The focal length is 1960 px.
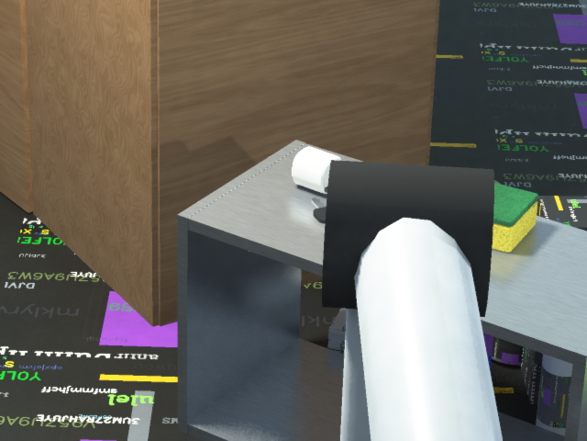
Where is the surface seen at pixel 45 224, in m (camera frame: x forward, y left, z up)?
(2.327, 0.295, -0.005)

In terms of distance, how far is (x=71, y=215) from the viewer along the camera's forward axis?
88.64 inches

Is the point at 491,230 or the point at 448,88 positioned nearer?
the point at 491,230

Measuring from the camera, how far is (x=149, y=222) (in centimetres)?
207.6

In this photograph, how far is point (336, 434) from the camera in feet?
6.354

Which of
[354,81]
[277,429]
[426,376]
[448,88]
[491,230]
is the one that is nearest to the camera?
[426,376]

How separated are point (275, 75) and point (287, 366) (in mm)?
306

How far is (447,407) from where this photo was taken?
3.914ft

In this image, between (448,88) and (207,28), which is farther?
(448,88)

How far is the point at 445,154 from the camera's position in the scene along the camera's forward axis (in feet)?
8.294

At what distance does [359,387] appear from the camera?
4.692 feet

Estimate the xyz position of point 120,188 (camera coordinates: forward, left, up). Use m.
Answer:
(2.119, 0.187, 0.034)

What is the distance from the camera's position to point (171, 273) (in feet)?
6.918

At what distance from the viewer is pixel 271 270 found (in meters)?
2.001

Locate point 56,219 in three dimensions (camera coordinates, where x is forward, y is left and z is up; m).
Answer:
(2.294, 0.278, 0.002)

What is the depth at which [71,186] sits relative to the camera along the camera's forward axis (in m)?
2.232

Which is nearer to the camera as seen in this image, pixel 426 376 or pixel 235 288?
pixel 426 376

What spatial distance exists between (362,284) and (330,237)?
0.044m

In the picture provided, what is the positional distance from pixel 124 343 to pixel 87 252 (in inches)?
6.94

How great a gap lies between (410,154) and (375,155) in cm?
5.0

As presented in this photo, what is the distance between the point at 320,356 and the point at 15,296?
36.3 cm

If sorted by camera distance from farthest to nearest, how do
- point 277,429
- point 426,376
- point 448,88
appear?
point 448,88 > point 277,429 > point 426,376

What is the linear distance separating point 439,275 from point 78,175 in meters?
0.970
